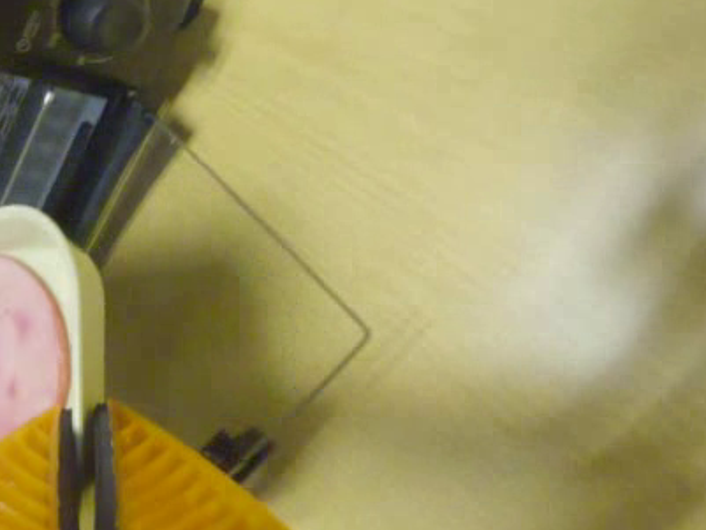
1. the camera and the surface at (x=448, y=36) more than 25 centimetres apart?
no
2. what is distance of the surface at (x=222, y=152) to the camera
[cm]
25.1 centimetres
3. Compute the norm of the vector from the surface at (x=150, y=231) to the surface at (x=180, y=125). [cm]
6.4 centimetres
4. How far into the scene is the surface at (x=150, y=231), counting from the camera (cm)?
27.5 centimetres
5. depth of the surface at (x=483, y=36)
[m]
0.188 metres
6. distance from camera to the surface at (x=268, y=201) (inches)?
9.3 inches
